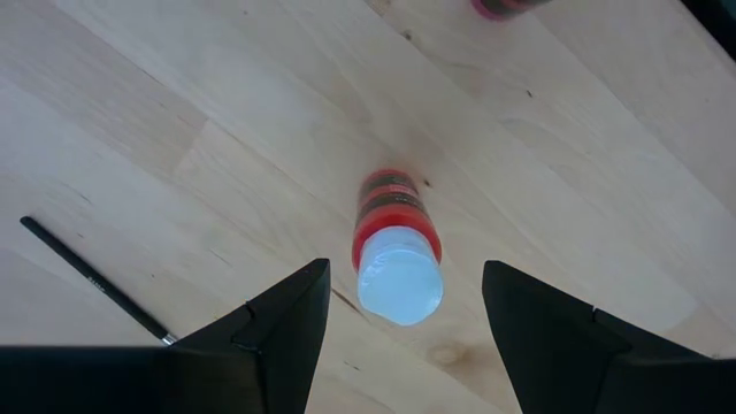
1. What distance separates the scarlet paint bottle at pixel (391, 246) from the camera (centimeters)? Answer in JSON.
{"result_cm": 11.7}
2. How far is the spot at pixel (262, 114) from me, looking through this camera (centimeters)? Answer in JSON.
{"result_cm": 19.5}
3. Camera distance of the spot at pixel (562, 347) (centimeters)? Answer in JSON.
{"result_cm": 6.9}
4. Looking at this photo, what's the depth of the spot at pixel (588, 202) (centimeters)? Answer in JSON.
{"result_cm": 21.1}
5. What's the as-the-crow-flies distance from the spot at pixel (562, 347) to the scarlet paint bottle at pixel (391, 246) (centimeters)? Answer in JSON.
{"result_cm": 5.8}
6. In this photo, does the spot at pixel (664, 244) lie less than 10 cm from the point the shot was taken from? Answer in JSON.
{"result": false}
